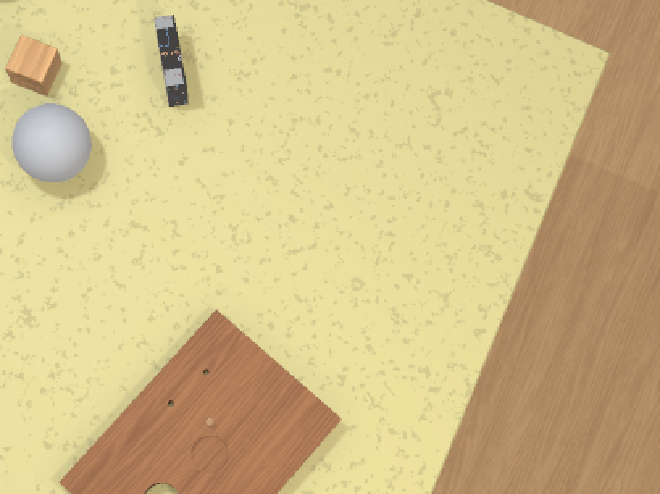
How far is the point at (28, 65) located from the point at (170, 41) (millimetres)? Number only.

136

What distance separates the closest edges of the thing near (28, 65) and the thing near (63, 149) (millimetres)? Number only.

24

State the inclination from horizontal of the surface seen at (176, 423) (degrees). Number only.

0

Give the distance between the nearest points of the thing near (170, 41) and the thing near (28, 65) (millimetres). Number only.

95

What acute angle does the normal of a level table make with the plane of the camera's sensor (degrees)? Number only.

75

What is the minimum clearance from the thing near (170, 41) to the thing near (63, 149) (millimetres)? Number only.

82

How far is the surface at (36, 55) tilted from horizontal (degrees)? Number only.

0

